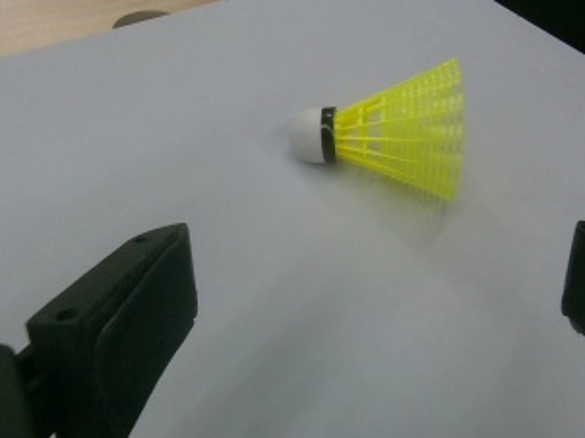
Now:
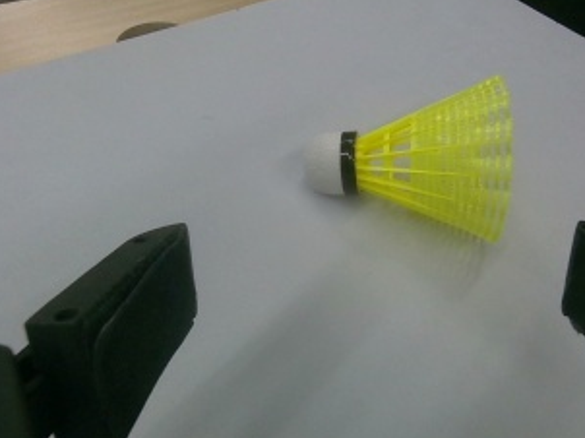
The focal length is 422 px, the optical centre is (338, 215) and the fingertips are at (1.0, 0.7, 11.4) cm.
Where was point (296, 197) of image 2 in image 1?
[282, 166]
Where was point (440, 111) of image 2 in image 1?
[405, 88]
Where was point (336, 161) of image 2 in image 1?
[317, 133]
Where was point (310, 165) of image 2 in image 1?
[295, 137]
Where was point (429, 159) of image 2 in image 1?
[395, 129]
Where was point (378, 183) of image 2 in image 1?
[354, 151]
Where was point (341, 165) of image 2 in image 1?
[322, 136]
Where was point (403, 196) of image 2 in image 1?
[376, 162]
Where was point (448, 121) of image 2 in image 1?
[411, 96]
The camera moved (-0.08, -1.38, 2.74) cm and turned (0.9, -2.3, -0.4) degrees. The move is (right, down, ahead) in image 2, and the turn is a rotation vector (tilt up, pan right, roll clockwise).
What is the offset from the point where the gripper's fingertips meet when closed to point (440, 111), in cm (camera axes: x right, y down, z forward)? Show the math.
In image 1: (405, 88)
Lens distortion: small
Without the rotation = (405, 88) rotated by (-0.9, 2.3, 0.4) degrees = (423, 95)
Parallax in x = 423 - 440 = -17 px
Pixels from centre = 423 - 338 = 85 px
Depth = (focal length * move right - pixels from centre * move ahead) / parallax = (422 * (-0.08) - 85 * 2.74) / (-17) = (-33.76 - 232.9) / (-17) = -266.66 / (-17) = 15.7 cm
Right of the camera = (x - centre x) * depth / focal length = (440 - 338) * 15.7 / 422 = 3.8 cm
Down from the camera = (y - centre y) * depth / focal length = (111 - 215) * 15.7 / 422 = -3.9 cm
From the fingertips = (right, down, depth) - fingertips = (3.8, -3.9, 15.7) - (1.0, 0.7, 11.4) = (2.8, -4.6, 4.3) cm
If I closed now, would that point be between the fingertips? no
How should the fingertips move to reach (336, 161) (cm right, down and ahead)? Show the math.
In image 1: (317, 133)
Lens distortion: small
Without the rotation = (317, 133) rotated by (-0.9, 2.3, 0.4) degrees = (335, 140)
Parallax in y = 140 - 161 = -21 px
Pixels from centre = 140 - 215 = -75 px
Depth = (focal length * move down - pixels from centre * move ahead) / parallax = (422 * (-1.38) - (-75) * 2.74) / (-21) = (-582.36 - (-205.5)) / (-21) = -376.86 / (-21) = 17.9 cm
Right of the camera = (x - centre x) * depth / focal length = (336 - 338) * 17.9 / 422 = -0.1 cm
Down from the camera = (y - centre y) * depth / focal length = (161 - 215) * 17.9 / 422 = -2.3 cm
From the fingertips = (right, down, depth) - fingertips = (-0.1, -2.3, 17.9) - (1.0, 0.7, 11.4) = (-1.1, -3.0, 6.5) cm
If I closed now, would that point be between the fingertips? no
